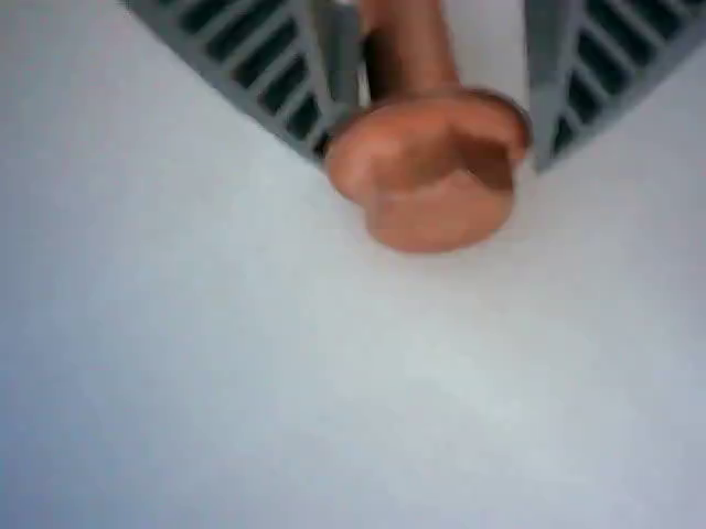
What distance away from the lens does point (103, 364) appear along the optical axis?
15.1 centimetres

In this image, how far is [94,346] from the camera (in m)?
0.149

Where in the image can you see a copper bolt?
[430,165]

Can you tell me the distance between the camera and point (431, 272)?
128 mm

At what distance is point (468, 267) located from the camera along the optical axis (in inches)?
5.00

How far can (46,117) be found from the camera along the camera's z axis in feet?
0.403

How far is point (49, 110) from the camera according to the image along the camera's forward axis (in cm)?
12.2

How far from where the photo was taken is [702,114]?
107mm
